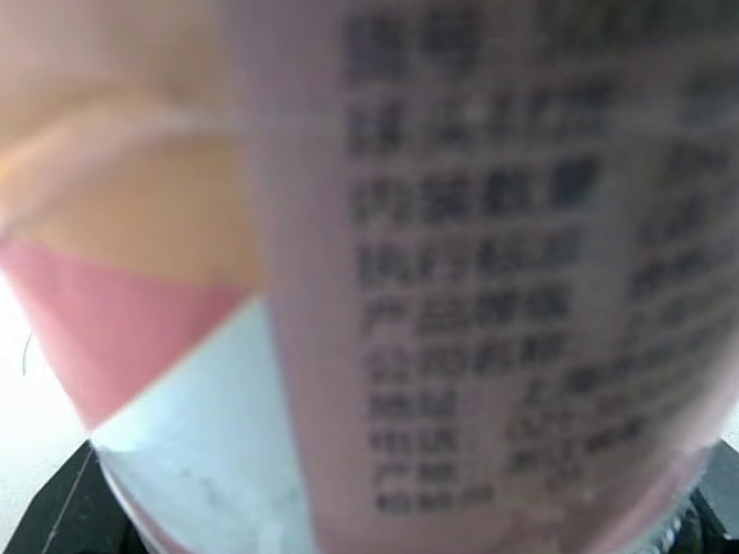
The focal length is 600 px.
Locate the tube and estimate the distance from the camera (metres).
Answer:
[463, 248], 0.047 metres

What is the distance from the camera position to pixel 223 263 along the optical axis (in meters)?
0.048

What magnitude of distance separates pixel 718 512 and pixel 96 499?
2.61 inches

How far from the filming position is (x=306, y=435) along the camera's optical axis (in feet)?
0.169

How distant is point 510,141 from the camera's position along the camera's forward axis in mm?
46

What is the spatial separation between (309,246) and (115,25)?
2.2 centimetres

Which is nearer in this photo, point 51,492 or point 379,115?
point 379,115

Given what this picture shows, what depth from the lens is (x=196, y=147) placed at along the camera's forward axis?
4.6cm

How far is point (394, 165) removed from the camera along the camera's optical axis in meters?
0.045

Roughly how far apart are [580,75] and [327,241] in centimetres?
2.2

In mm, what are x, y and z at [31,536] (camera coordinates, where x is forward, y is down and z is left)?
(60, 27, 36)

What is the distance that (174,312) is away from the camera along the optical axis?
0.165 feet

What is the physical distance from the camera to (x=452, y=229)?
4.7 cm

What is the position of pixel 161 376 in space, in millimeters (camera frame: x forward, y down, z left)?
(53, 9, 19)

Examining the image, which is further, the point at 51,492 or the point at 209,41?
the point at 51,492

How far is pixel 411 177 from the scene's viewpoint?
0.045 meters

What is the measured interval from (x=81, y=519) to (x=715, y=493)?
0.068 m
